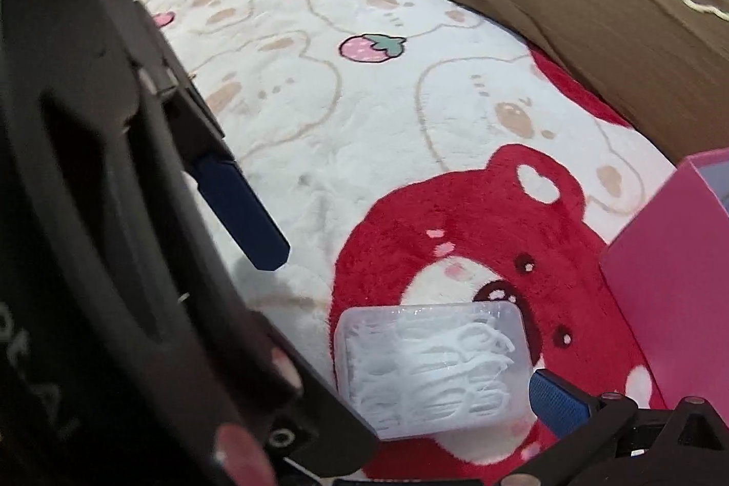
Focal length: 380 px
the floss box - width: 6.0 cm
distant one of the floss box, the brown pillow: The brown pillow
